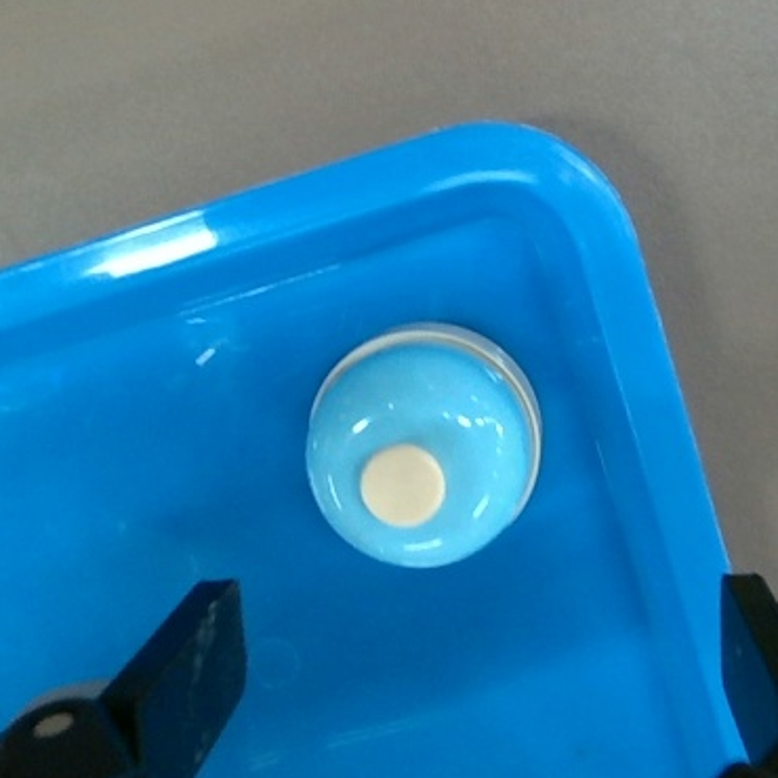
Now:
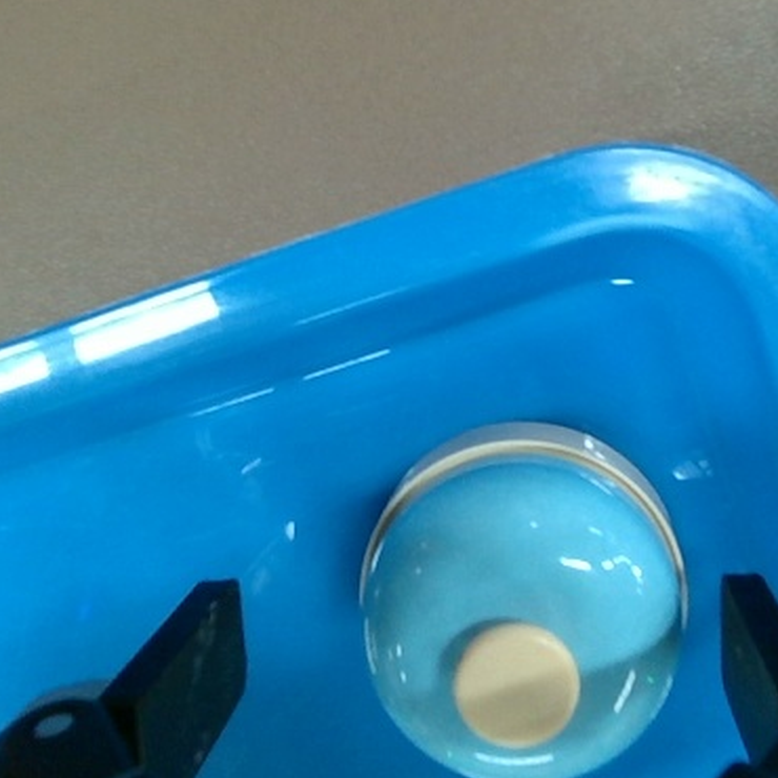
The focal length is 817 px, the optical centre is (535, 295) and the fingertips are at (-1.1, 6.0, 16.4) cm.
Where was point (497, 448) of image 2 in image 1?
[407, 337]
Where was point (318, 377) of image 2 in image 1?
[281, 285]
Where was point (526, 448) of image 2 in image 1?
[428, 337]
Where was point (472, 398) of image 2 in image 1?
[395, 304]
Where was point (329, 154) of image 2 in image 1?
[292, 122]
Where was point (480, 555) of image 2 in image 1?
[387, 404]
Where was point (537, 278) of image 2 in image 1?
[434, 216]
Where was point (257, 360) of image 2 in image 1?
[236, 269]
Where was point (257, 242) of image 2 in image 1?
[238, 184]
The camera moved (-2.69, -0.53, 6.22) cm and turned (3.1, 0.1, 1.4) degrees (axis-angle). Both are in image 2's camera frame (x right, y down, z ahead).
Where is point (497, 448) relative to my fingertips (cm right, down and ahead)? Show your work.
Match in image 1: (407, 337)
Lens distortion: small
Without the rotation = (407, 337) rotated by (-3.1, -0.1, -1.4) degrees = (407, 385)
Disparity in x = 407 - 497 = -90 px
Pixels from centre = 407 - 535 = -128 px
Depth = (focal length · move right - pixels from centre · move ahead) / disparity = (817 · (-2.69) - (-128) · 6.22) / (-90) = (-2197.73 - (-796.16)) / (-90) = -1401.57 / (-90) = 15.6 cm
Right of the camera = (x - centre x) · depth / focal length = (497 - 535) · 15.6 / 817 = -0.7 cm
Down from the camera = (y - centre y) · depth / focal length = (448 - 295) · 15.6 / 817 = 2.9 cm
From the fingertips = (right, down, depth) - fingertips = (-0.7, 2.9, 15.6) - (-1.1, 6.0, 16.4) = (0.4, -3.1, -0.8) cm
Between the fingers? no
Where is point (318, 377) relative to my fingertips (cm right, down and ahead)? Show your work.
Match in image 1: (281, 285)
Lens distortion: small
Without the rotation = (281, 285) rotated by (-3.1, -0.1, -1.4) degrees = (280, 335)
Disparity in y = 335 - 377 = -42 px
Pixels from centre = 335 - 295 = 40 px
Depth = (focal length · move down - pixels from centre · move ahead) / disparity = (817 · (-0.53) - 40 · 6.22) / (-42) = (-433.01 - 248.8) / (-42) = -681.81 / (-42) = 16.2 cm
Right of the camera = (x - centre x) · depth / focal length = (318 - 535) · 16.2 / 817 = -4.3 cm
Down from the camera = (y - centre y) · depth / focal length = (377 - 295) · 16.2 / 817 = 1.6 cm
From the fingertips = (right, down, depth) - fingertips = (-4.3, 1.6, 16.2) - (-1.1, 6.0, 16.4) = (-3.2, -4.4, -0.2) cm
Between the fingers? no
